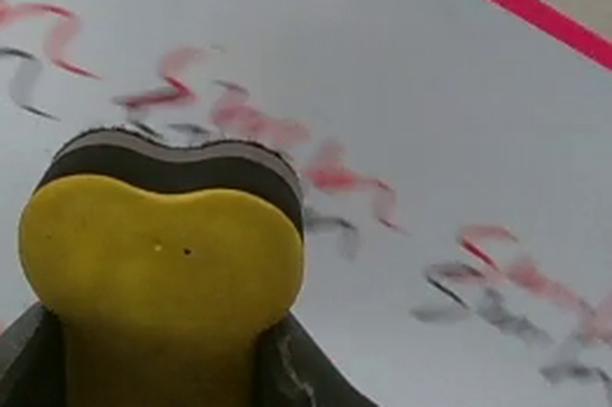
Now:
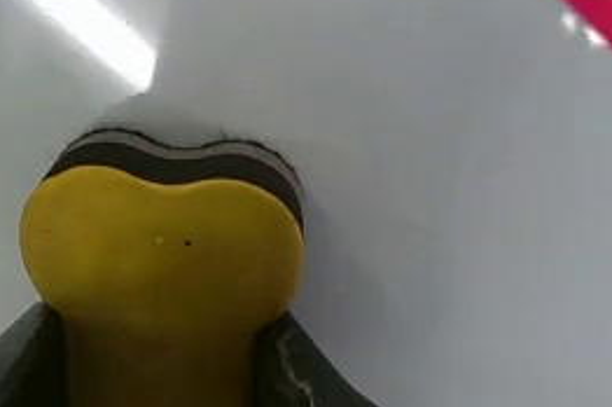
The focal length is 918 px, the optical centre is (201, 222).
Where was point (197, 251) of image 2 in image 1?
moved
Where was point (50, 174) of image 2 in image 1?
moved
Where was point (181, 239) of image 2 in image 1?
moved
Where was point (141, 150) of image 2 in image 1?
on the gripper
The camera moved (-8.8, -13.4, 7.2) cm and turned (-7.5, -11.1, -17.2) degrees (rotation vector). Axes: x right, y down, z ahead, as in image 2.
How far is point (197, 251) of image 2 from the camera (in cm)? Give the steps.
Same point in image 1: it moved, so can't triangulate
Depth by eye ≈ 12.6 cm
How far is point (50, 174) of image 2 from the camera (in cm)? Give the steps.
Same point in image 1: it moved, so can't triangulate
Depth by eye ≈ 12.7 cm
